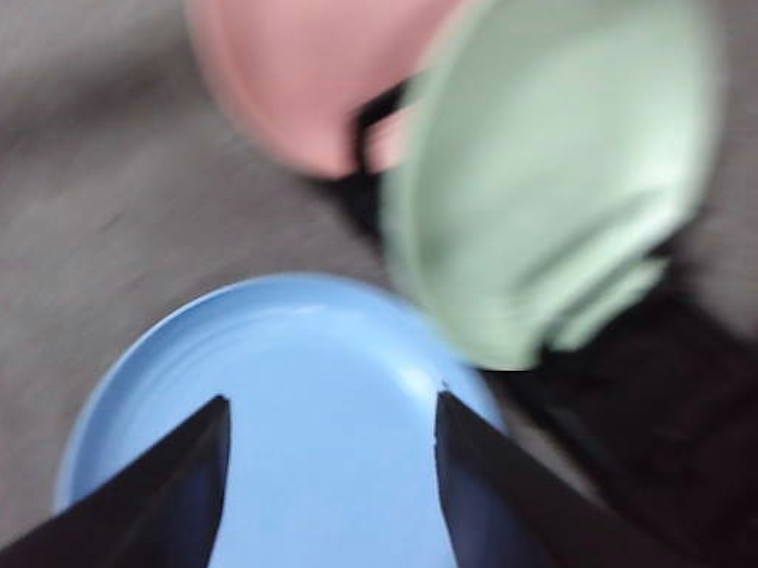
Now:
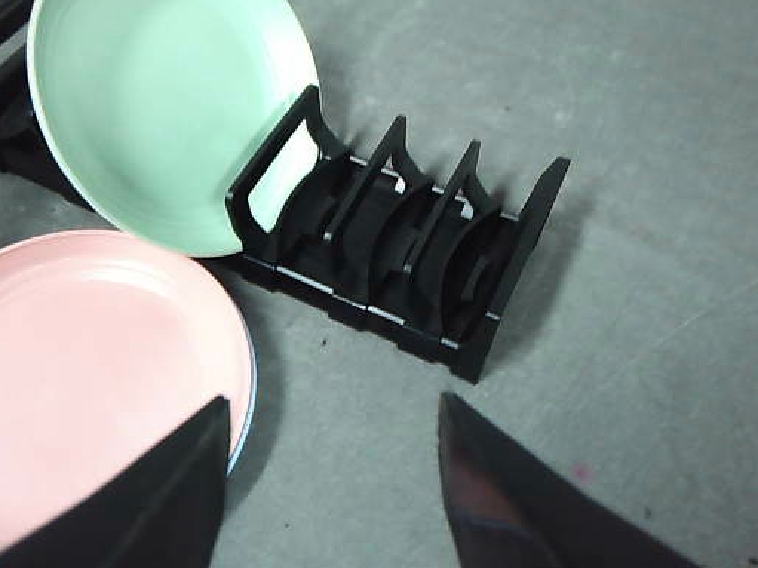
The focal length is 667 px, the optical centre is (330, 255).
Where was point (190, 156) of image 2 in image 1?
[505, 227]
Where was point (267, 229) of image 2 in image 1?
[563, 350]
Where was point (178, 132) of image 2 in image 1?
[505, 195]
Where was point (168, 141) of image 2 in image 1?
[490, 202]
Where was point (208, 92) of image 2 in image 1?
[556, 157]
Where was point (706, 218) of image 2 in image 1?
out of view
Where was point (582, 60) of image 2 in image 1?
out of view
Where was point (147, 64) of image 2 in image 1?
[510, 105]
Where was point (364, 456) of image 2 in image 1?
out of view
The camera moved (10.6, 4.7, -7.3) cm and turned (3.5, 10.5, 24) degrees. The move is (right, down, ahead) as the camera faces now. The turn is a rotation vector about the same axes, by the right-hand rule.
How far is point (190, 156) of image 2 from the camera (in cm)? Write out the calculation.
Match in image 1: (505, 227)
Lens distortion: small
With the camera's turn undone = (505, 227) rotated by (-3.5, -10.5, -24) degrees = (365, 225)
Shift in x = 365 - 190 = 175 px
Pixels from centre = 365 - 330 = 35 px
Depth = (focal length · move right - pixels from centre · move ahead) / shift = (667 · 10.6 - 35 · (-7.3)) / 175 = (7070.2 - (-255.5)) / 175 = 7325.7 / 175 = 41.9 cm
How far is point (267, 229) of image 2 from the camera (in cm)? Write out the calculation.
Match in image 1: (563, 350)
Lens distortion: small
With the camera's turn undone = (563, 350) rotated by (-3.5, -10.5, -24) degrees = (462, 311)
Shift in x = 462 - 267 = 195 px
Pixels from centre = 462 - 330 = 132 px
Depth = (focal length · move right - pixels from centre · move ahead) / shift = (667 · 10.6 - 132 · (-7.3)) / 195 = (7070.2 - (-963.6)) / 195 = 8033.8 / 195 = 41.2 cm
